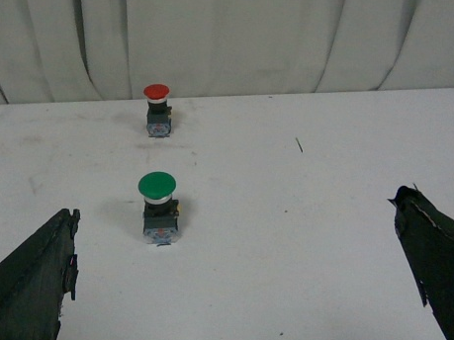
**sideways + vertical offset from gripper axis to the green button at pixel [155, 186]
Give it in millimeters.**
You'd move 42 mm left and 189 mm down.

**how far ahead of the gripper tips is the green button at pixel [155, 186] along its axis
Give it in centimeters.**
Approx. 24.1 cm.

